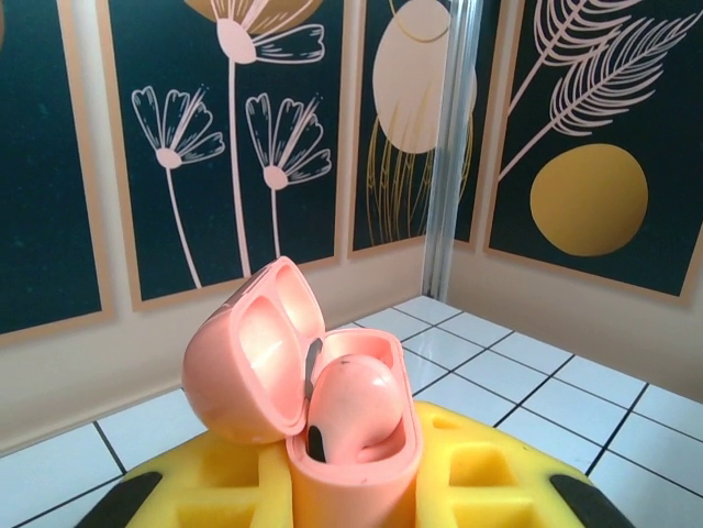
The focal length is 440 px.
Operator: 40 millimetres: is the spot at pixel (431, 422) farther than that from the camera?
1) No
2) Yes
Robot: 2) Yes
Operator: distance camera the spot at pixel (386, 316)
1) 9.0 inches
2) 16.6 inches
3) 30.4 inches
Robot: 3) 30.4 inches
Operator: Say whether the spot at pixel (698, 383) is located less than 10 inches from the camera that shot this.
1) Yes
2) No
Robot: 2) No
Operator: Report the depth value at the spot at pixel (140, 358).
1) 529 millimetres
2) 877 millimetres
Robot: 1) 529 millimetres
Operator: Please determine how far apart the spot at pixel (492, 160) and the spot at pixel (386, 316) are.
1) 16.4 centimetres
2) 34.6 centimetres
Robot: 2) 34.6 centimetres
